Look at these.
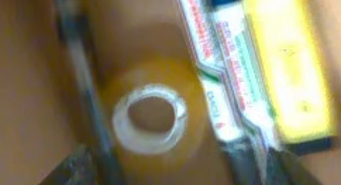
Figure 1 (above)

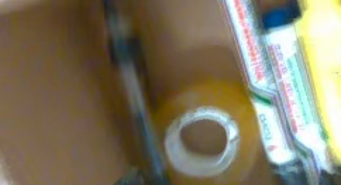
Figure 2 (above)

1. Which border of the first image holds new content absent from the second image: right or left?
Right
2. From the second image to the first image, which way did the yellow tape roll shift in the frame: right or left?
Left
